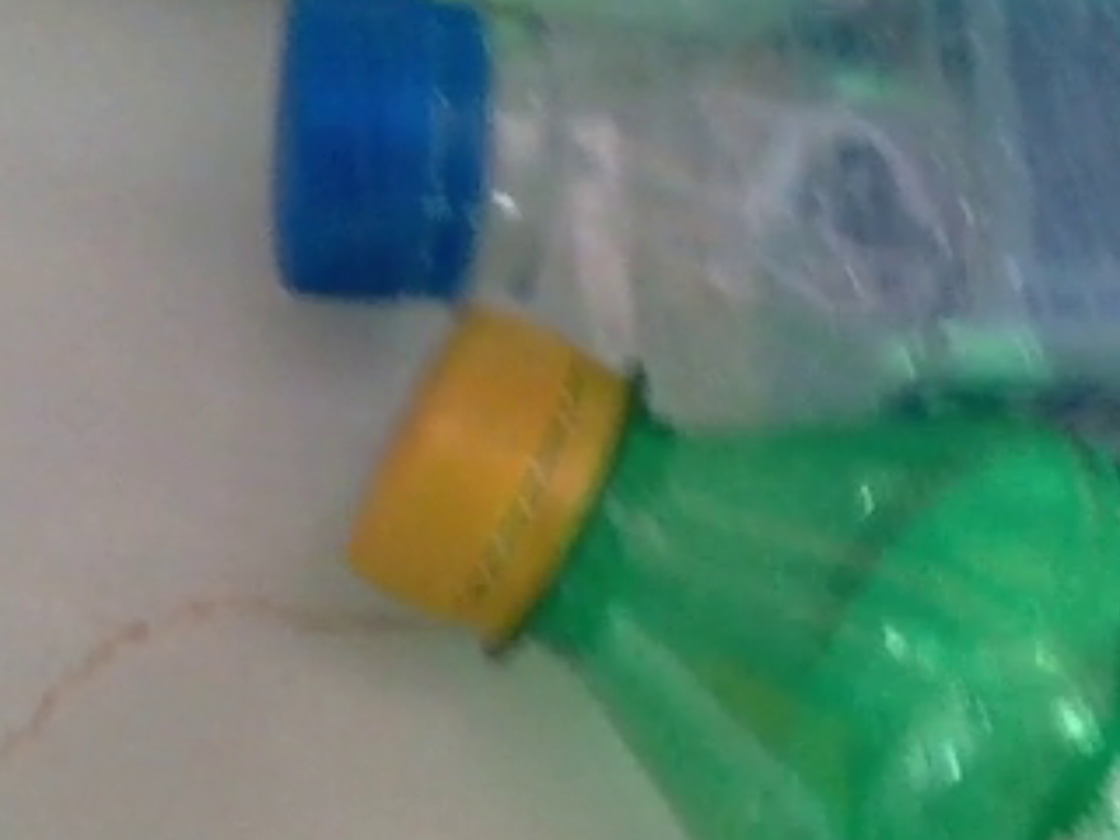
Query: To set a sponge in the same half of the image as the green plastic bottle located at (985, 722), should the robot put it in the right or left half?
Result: Right.
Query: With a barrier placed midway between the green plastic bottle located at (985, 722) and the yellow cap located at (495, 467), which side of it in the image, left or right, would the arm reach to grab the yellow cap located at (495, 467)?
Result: Left.
